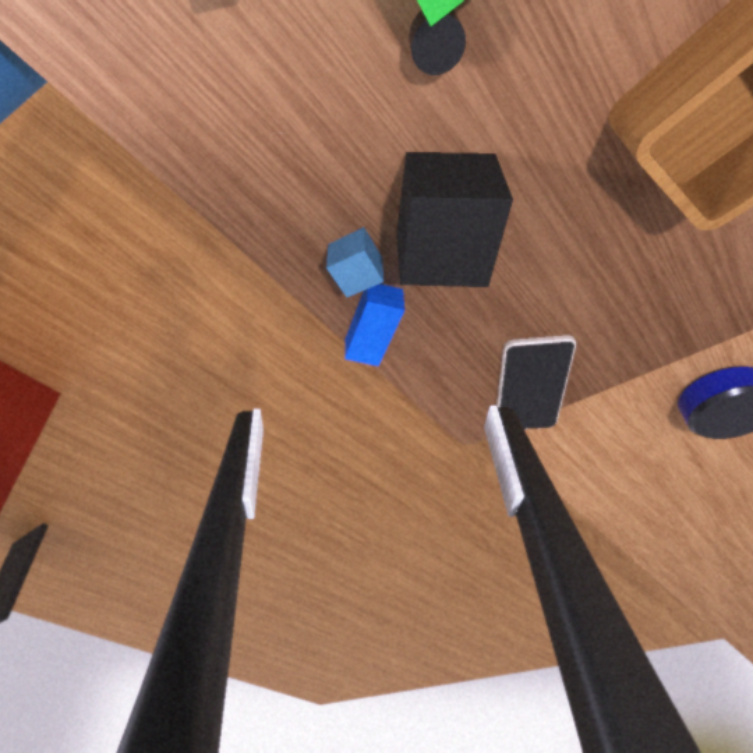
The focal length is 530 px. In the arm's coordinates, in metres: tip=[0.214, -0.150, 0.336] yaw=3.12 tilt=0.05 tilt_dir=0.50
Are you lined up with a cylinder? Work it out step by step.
Cylinder: at (437, 43)
Spot straight below the gripper: (366, 41)
Error right in the picture ≈ 0.044 m
Error up in the picture ≈ 0.006 m
Picture right, in the arm's axes = (cos(yaw), sin(yaw)) = (cos(3.12), sin(3.12)) = (-1.000, 0.022)
Picture up, in the arm's axes = (-sin(yaw), cos(yaw)) = (-0.022, -1.000)
Move = error right × picture right + error up × picture up = 0.044 × (-1.000, 0.022) + 0.006 × (-0.022, -1.000) = (-0.044, -0.005) m
New position = tip + move = (0.214, -0.150) + (-0.044, -0.005) = (0.170, -0.155) m
Distance to move = √((-0.044)² + (-0.005)²) = 0.044 m
Lined up (within 0.02 m)? 0.044 ≥ 0.02, so no
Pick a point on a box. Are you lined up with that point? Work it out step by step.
Box: at (451, 218)
Spot straight below the gripper: (366, 41)
Error right in the picture ≈ 0.061 m
Error up in the picture ≈ -0.087 m
Picture right, in the arm's axes = (cos(yaw), sin(yaw)) = (cos(3.12), sin(3.12)) = (-1.000, 0.022)
Picture up, in the arm's axes = (-sin(yaw), cos(yaw)) = (-0.022, -1.000)
Move = error right × picture right + error up × picture up = 0.061 × (-1.000, 0.022) + (-0.087) × (-0.022, -1.000) = (-0.059, 0.088) m
New position = tip + move = (0.214, -0.150) + (-0.059, 0.088) = (0.155, -0.062) m
Distance to move = √((-0.059)² + 0.088²) = 0.106 m
Lined up (within 0.02 m)? 0.106 ≥ 0.02, so no
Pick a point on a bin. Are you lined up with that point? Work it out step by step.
Bin: at (738, 120)
Spot straight below the gripper: (366, 41)
Error right in the picture ≈ 0.260 m
Error up in the picture ≈ -0.049 m
Picture right, in the arm's axes = (cos(yaw), sin(yaw)) = (cos(3.12), sin(3.12)) = (-1.000, 0.022)
Picture up, in the arm's axes = (-sin(yaw), cos(yaw)) = (-0.022, -1.000)
Move = error right × picture right + error up × picture up = 0.260 × (-1.000, 0.022) + (-0.049) × (-0.022, -1.000) = (-0.259, 0.055) m
New position = tip + move = (0.214, -0.150) + (-0.259, 0.055) = (-0.045, -0.095) m
Distance to move = √((-0.259)² + 0.055²) = 0.265 m
Lined up (within 0.02 m)? 0.265 ≥ 0.02, so no
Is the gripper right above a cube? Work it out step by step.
Cube: at (354, 262)
Spot straight below the gripper: (366, 41)
Error right in the picture ≈ -0.004 m
Error up in the picture ≈ -0.148 m
Picture right, in the arm's axes = (cos(yaw), sin(yaw)) = (cos(3.12), sin(3.12)) = (-1.000, 0.022)
Picture up, in the arm's axes = (-sin(yaw), cos(yaw)) = (-0.022, -1.000)
Move = error right × picture right + error up × picture up = -0.004 × (-1.000, 0.022) + (-0.148) × (-0.022, -1.000) = (0.007, 0.148) m
New position = tip + move = (0.214, -0.150) + (0.007, 0.148) = (0.221, -0.002) m
Distance to move = √(0.007² + 0.148²) = 0.148 m
Lined up (within 0.02 m)? 0.148 ≥ 0.02, so no
